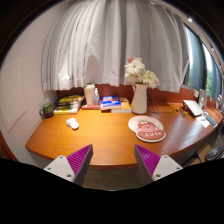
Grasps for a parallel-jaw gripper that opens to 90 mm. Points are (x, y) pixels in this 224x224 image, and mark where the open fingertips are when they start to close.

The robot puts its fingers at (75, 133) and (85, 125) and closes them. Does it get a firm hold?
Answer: No

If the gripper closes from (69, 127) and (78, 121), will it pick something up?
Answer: Yes

